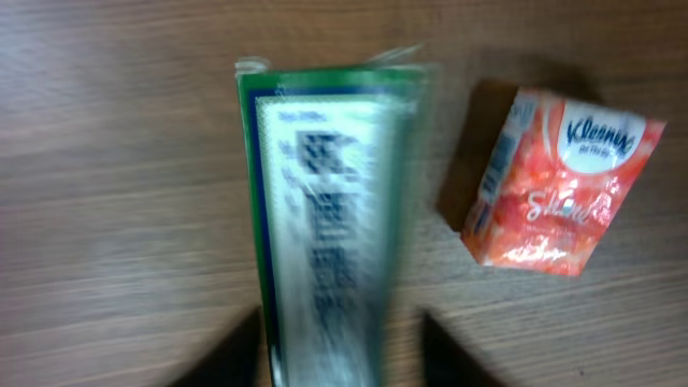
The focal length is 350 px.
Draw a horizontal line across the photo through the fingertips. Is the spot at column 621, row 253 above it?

yes

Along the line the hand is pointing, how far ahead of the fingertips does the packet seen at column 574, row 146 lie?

about 5.2 centimeters

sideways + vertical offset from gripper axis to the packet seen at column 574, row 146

right 8.6 centimeters, up 3.4 centimeters

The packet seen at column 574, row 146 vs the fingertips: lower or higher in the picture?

higher

